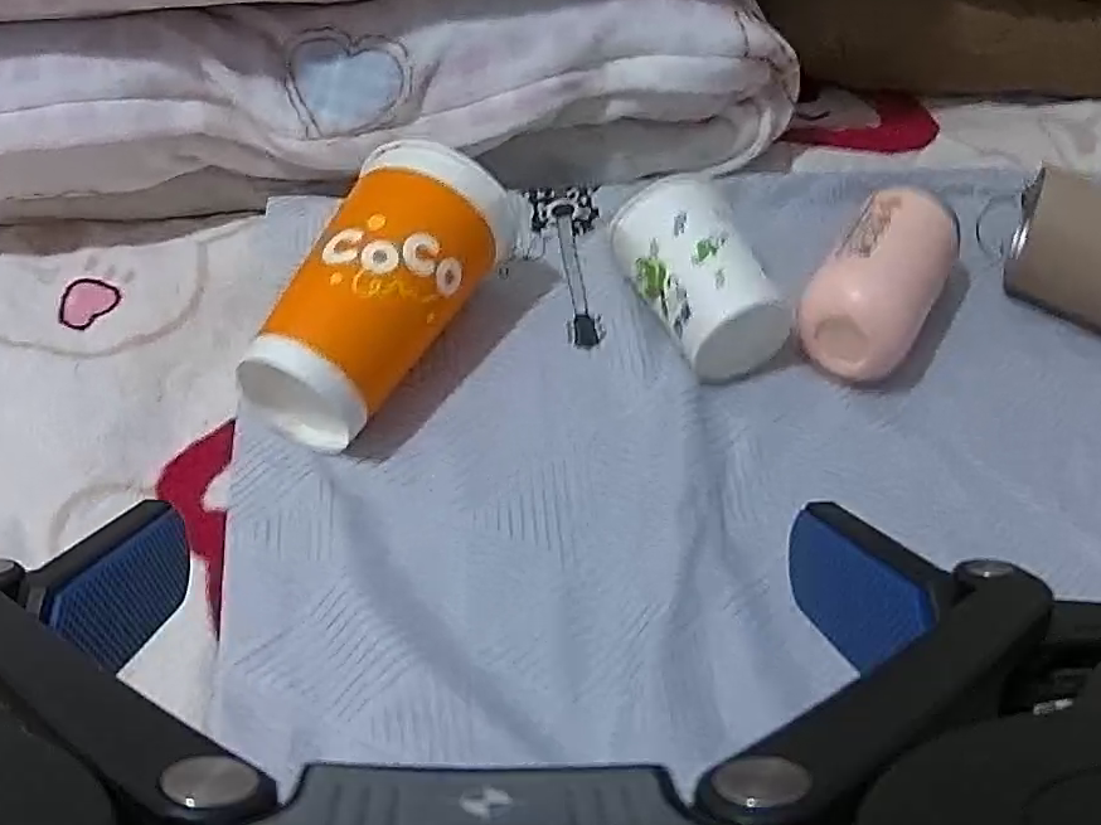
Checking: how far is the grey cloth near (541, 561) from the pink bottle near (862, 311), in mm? Roughly 181 mm
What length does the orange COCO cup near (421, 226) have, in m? Roughly 0.146 m
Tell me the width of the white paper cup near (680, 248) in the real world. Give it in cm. Roughly 5.1 cm
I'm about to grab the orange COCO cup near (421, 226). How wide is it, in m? Roughly 0.066 m
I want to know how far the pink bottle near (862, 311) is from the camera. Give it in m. Roughly 0.396 m
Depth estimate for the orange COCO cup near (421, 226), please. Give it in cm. Roughly 40.8 cm
